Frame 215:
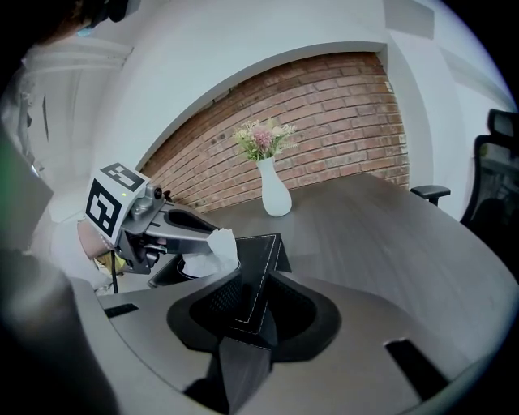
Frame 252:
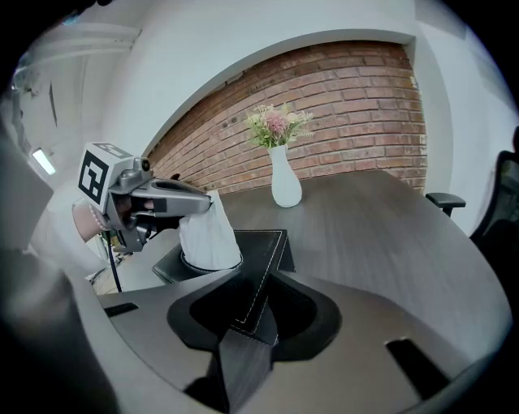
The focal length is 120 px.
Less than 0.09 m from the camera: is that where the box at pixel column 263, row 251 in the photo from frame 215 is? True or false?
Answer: False.
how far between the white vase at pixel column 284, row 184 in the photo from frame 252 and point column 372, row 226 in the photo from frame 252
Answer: Just about 0.273 m.
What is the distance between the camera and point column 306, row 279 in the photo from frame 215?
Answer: 0.081 m or so.
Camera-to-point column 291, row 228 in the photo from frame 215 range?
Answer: Depth: 0.350 m.
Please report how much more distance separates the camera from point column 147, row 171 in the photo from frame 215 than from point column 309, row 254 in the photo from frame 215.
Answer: Estimated 0.766 m.
